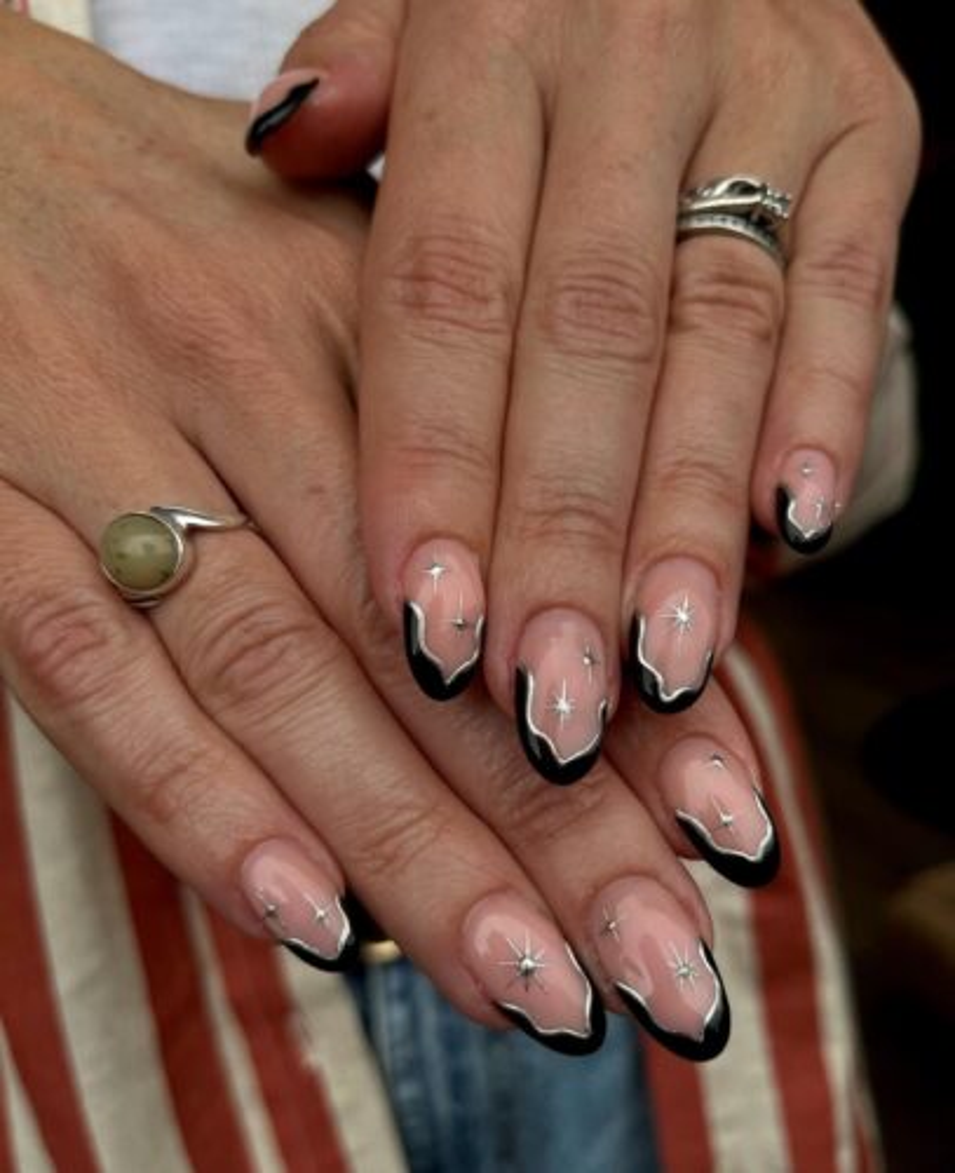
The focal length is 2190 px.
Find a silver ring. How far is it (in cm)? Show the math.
Pixel: (156, 550)
Endpoints: (106, 575), (242, 514)
Span in the image = √((242 - 106)² + (575 - 514)²) = 149 px
Real span ≈ 2.1 cm
Depth = focal length · real span / span in the image = 2190 · 2.1 / 149 = 30.9 cm
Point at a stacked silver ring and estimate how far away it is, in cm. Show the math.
Pixel: (735, 212)
Endpoints: (679, 205), (787, 219)
Span in the image = √((787 - 679)² + (219 - 205)²) = 109 px
Real span ≈ 1.7 cm
Depth = focal length · real span / span in the image = 2190 · 1.7 / 109 = 34.2 cm
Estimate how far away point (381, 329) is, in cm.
32.5
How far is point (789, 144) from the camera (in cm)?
35.1
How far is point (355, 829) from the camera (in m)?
0.304
